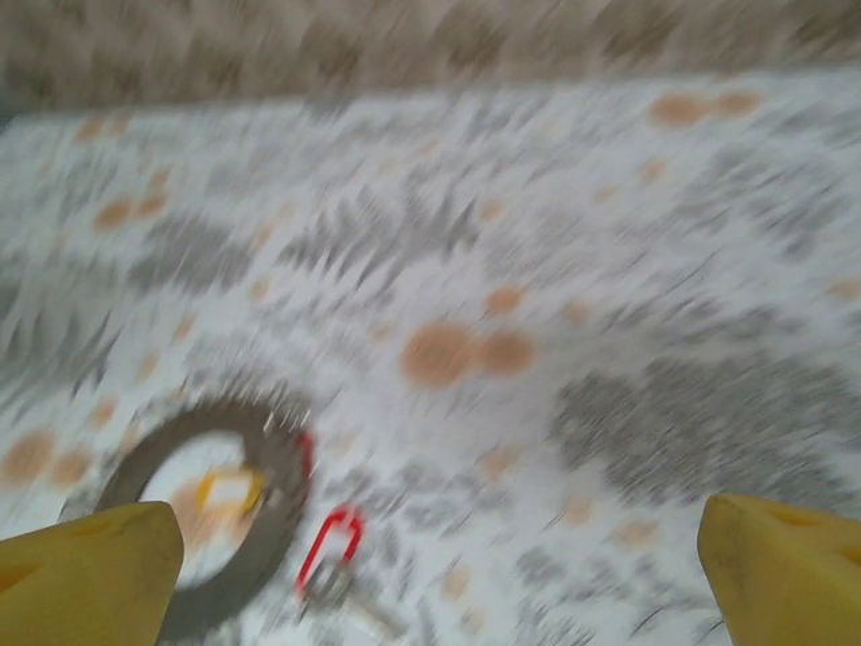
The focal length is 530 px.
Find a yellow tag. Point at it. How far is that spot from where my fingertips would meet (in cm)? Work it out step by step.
Where the fingertips would meet: pixel (441, 522), depth ≈ 9.3 cm
Yellow tag: pixel (229, 491), depth ≈ 30.7 cm
Ahead = object depth − fingertip depth = 30.7 − 9.3 = 21.4 cm
Right of the fingertips ≈ -12.2 cm
Down from the fingertips ≈ 6.4 cm
Straight-line distance = √(ahead² + right² + down²) = √(21.4² + (-12.2)² + 6.4²) = 25.5 cm
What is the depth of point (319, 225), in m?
0.417
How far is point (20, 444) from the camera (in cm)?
36.4
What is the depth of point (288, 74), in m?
0.553
